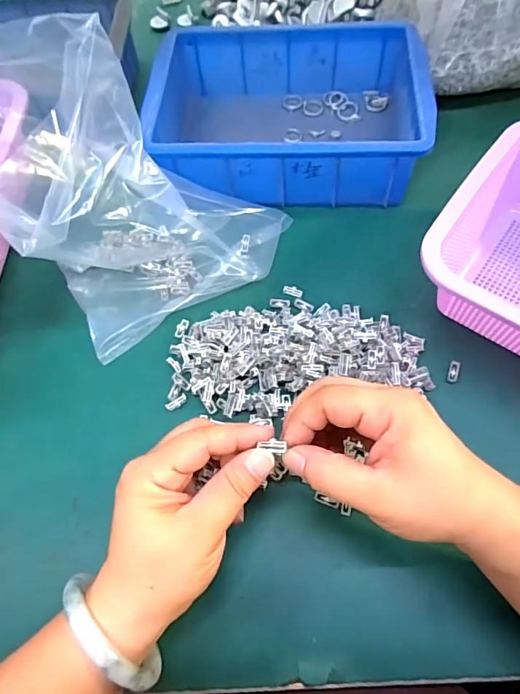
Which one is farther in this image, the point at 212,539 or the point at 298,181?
the point at 298,181

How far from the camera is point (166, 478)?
23.3 centimetres

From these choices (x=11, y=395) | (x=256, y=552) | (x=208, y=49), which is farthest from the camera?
(x=208, y=49)

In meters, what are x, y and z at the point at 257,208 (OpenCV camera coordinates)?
(-0.002, -0.126, 0.416)

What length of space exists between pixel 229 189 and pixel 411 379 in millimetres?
228

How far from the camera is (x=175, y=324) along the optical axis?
37.4cm

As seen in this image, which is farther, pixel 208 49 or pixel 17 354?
pixel 208 49

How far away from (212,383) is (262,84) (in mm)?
345

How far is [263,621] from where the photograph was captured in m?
0.277

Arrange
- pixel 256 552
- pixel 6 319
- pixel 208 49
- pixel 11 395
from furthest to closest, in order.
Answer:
pixel 208 49, pixel 6 319, pixel 11 395, pixel 256 552

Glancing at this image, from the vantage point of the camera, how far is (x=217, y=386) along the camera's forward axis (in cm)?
33.6

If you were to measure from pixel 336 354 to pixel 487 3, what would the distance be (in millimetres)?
382

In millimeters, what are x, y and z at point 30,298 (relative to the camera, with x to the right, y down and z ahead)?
(-202, -43, 400)

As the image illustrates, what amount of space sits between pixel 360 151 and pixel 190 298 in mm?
182

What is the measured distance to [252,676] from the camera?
10.38 inches

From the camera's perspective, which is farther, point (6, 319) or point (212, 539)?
point (6, 319)

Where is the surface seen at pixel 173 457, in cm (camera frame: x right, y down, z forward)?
(-4.4, 5.7, 23.4)

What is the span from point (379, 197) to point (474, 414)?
8.06 inches

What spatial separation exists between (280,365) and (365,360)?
0.062 meters

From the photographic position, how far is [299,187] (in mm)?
410

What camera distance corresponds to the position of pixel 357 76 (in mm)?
475

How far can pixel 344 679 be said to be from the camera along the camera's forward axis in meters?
0.261

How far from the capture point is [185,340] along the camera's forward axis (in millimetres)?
361
